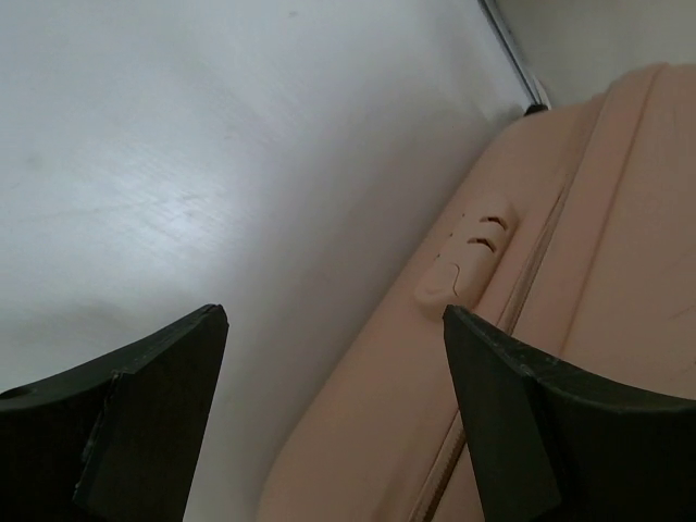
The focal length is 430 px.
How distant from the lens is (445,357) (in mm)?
199

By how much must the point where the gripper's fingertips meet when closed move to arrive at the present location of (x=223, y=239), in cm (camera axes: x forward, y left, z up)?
(5.8, 5.6, 3.0)

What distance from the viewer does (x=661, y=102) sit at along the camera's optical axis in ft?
0.736

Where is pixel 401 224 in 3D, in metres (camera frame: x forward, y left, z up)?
(0.300, -0.036, 0.030)

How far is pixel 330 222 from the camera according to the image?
10.00 inches

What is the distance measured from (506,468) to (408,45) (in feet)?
0.938

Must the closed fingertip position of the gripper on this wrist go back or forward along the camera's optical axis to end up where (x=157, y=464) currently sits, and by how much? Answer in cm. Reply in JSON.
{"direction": "back", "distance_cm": 5.3}

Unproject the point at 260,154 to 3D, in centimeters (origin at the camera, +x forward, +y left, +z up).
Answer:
(21.9, 4.7, 5.8)

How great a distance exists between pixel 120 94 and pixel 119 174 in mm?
33

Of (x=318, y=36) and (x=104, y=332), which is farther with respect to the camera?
(x=318, y=36)

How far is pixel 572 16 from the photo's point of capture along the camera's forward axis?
1.224 ft

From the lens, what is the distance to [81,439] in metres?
0.070

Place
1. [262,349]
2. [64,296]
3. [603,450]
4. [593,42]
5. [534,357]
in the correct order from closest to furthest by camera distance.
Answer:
[603,450]
[534,357]
[64,296]
[262,349]
[593,42]

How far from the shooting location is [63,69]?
0.524ft

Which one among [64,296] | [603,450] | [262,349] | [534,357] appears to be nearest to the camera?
[603,450]

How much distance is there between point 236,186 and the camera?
211 millimetres

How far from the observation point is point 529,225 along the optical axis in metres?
0.230

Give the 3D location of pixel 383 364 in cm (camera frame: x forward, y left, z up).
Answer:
(21.9, -1.7, -5.0)

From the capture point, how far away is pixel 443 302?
22.0 centimetres

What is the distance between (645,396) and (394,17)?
11.33 inches

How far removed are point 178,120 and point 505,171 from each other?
0.200 metres

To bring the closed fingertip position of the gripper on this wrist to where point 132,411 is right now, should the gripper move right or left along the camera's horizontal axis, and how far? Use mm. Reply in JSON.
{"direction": "left", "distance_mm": 39}

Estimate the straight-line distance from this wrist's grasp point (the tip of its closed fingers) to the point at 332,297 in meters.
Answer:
0.109

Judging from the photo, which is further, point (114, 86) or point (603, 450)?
point (114, 86)

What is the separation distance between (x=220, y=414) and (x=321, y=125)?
6.55 inches

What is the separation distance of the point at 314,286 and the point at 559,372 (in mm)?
175

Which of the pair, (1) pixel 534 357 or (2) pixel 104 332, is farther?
(2) pixel 104 332
